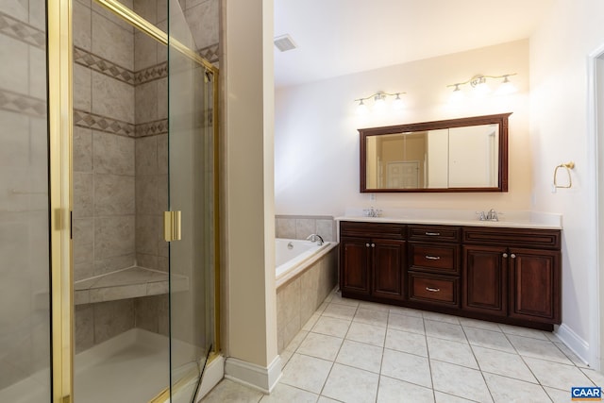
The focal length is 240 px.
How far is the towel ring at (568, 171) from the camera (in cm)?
176.3
